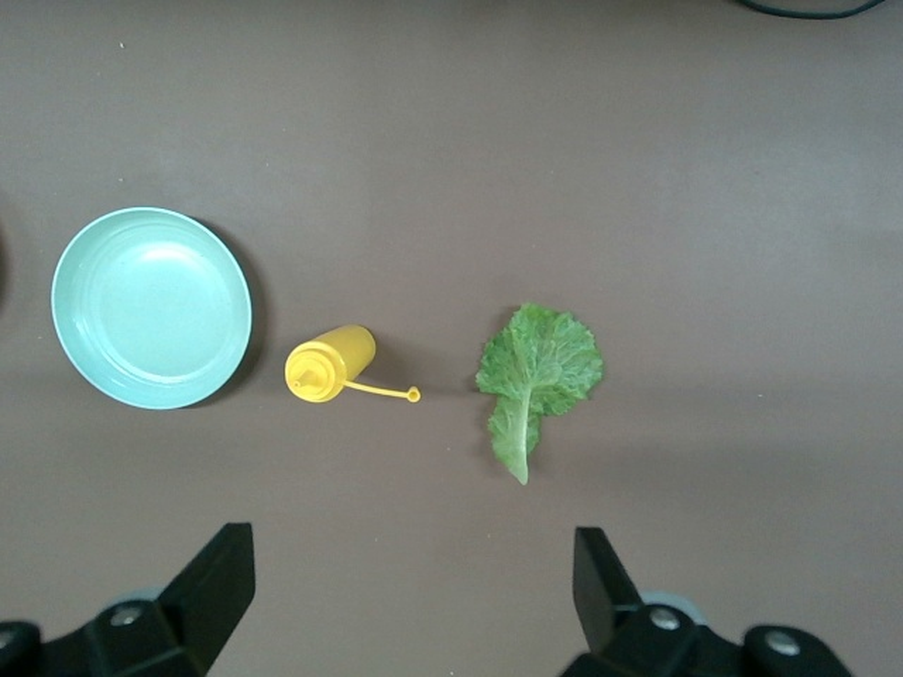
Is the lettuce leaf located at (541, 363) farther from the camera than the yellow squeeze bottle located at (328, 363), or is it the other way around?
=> the lettuce leaf
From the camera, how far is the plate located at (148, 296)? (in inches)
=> 21.5 in
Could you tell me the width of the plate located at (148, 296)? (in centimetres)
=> 19.7 cm
